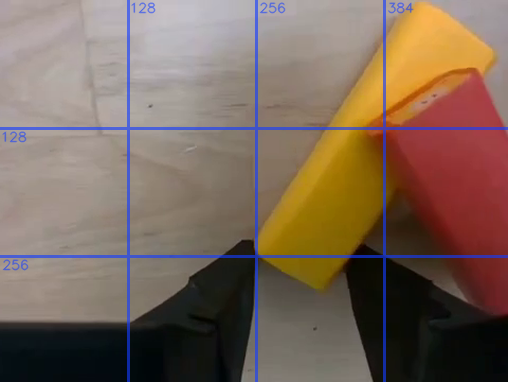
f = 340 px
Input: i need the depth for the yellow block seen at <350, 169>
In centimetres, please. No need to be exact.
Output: That's 8 centimeters.
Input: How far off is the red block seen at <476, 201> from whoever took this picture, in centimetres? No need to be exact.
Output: Close to 7 centimeters.
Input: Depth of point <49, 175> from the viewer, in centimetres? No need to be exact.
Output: That's 10 centimeters.
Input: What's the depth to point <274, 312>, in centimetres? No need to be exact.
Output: Estimated at 11 centimeters.
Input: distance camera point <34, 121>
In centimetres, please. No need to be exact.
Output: Roughly 10 centimeters from the viewpoint.
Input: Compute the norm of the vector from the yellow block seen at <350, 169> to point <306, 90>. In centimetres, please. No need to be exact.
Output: approx 3 centimeters
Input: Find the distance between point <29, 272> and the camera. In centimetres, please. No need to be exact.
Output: Depth: 11 centimeters.
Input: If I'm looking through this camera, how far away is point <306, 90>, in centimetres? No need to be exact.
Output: That's 9 centimeters.
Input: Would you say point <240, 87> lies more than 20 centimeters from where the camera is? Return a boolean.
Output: False
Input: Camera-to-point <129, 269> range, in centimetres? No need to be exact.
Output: 11 centimeters.
